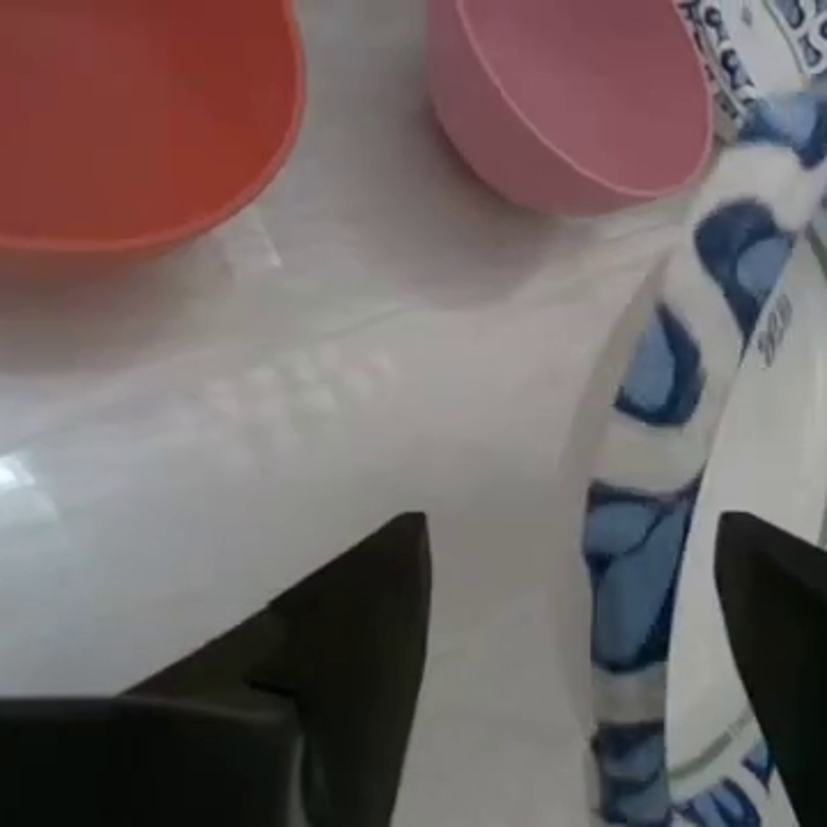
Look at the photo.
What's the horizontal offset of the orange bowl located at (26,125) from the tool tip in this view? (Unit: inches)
left: 6.8 inches
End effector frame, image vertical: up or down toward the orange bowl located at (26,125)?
up
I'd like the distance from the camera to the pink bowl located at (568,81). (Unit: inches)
16.1 inches
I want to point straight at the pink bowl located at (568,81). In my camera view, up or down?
up
